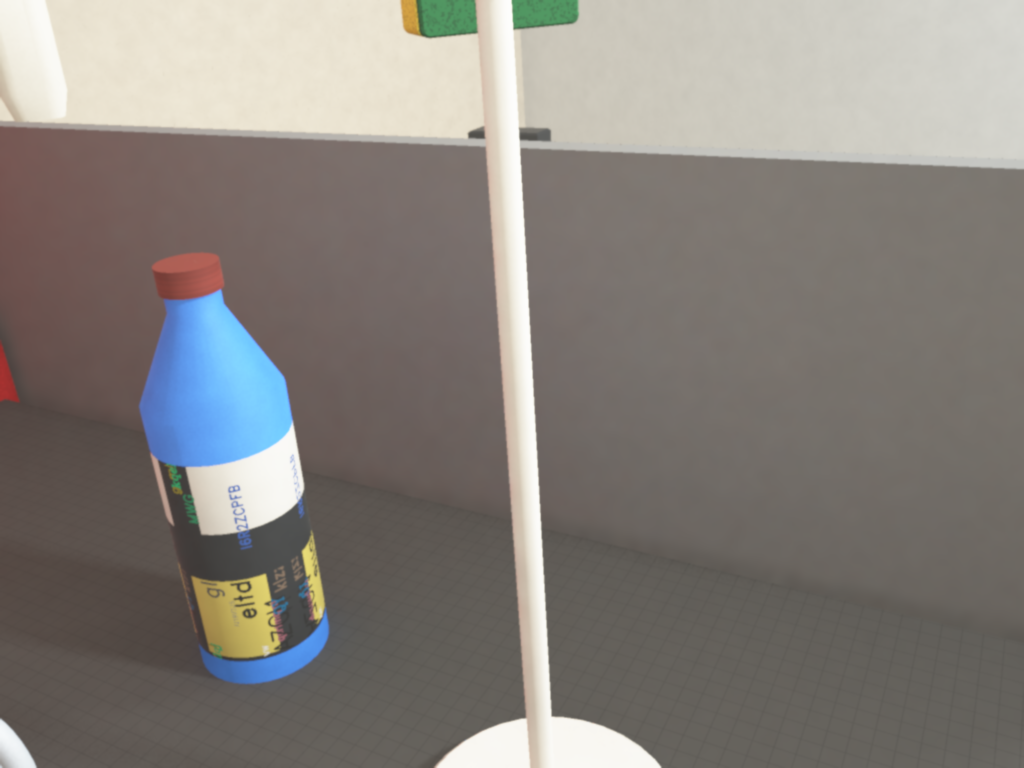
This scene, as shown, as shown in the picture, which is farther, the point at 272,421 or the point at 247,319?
the point at 247,319

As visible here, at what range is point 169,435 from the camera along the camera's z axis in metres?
0.440

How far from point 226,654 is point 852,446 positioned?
0.351 meters

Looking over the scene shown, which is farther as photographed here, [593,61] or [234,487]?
[593,61]

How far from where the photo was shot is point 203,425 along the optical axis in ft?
1.428

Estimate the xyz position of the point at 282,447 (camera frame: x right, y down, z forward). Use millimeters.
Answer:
(-113, 31, 466)

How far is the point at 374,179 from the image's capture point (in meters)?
0.591

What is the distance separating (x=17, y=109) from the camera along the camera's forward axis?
9.01 inches

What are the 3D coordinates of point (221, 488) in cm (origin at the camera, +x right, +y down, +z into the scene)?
(-13.8, 5.0, 45.0)

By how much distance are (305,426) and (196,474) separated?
266 mm

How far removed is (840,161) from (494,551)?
30.5 cm

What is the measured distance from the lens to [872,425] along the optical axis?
0.503m

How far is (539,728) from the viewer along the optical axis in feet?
1.216

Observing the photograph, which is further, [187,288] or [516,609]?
[516,609]

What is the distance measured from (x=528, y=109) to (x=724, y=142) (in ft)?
3.824

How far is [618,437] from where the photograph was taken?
58.3cm

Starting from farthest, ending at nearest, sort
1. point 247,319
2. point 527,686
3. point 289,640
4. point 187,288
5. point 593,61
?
point 593,61
point 247,319
point 289,640
point 187,288
point 527,686

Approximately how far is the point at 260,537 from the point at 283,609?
1.83 inches

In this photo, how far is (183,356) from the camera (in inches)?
17.16

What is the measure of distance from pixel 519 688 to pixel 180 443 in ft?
0.683

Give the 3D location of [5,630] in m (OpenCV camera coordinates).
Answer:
(-0.296, 0.144, 0.553)

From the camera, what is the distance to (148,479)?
27.78 inches

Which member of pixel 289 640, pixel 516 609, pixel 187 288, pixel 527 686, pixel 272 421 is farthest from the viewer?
pixel 516 609
